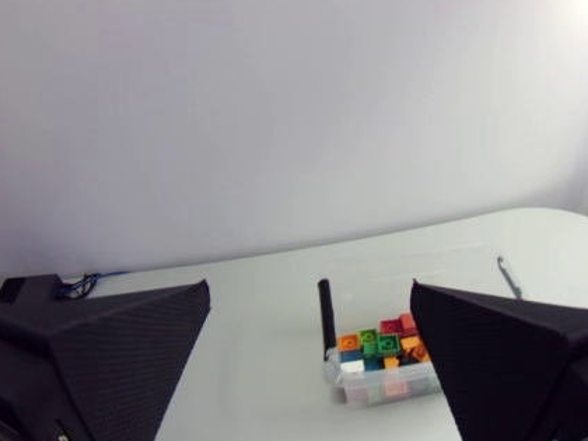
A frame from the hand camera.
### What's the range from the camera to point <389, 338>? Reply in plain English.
In camera coordinates, point <389, 338> has a depth of 18.7 in.

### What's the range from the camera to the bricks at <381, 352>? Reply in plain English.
In camera coordinates, the bricks at <381, 352> has a depth of 17.9 in.

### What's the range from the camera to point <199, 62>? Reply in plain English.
In camera coordinates, point <199, 62> has a depth of 18.9 in.

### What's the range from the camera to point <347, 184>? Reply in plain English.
In camera coordinates, point <347, 184> has a depth of 26.4 in.

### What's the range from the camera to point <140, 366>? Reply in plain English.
In camera coordinates, point <140, 366> has a depth of 2.7 in.

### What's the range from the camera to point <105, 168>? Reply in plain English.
In camera coordinates, point <105, 168> has a depth of 22.4 in.

